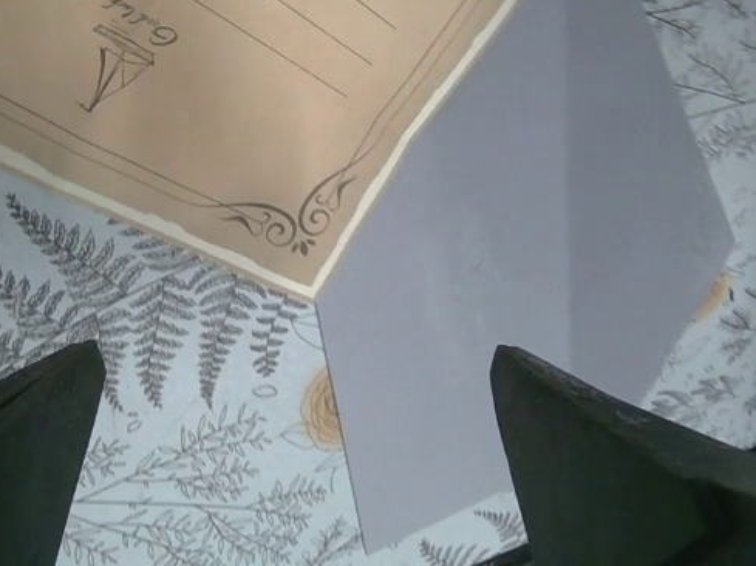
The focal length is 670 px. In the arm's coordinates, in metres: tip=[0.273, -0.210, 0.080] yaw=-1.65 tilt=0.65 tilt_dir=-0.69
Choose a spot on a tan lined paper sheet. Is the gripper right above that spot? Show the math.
Tan lined paper sheet: pixel (187, 53)
Where the gripper would land: (205, 263)
Error right in the image ≈ -0.002 m
Error up in the image ≈ 0.063 m
Image right, in the arm's axes = (cos(yaw), sin(yaw)) = (cos(-1.65), sin(-1.65)) = (-0.079, -0.997)
Image up, in the arm's axes = (-sin(yaw), cos(yaw)) = (0.997, -0.079)
Move = error right × image right + error up × image up = -0.002 × (-0.079, -0.997) + 0.063 × (0.997, -0.079) = (0.063, -0.003) m
Goal = tip + move = (0.273, -0.210) + (0.063, -0.003) = (0.336, -0.213) m
Distance to move = √(0.063² + (-0.003)²) = 0.063 m
Lined up (within 0.02 m)? 0.063 ≥ 0.02, so no
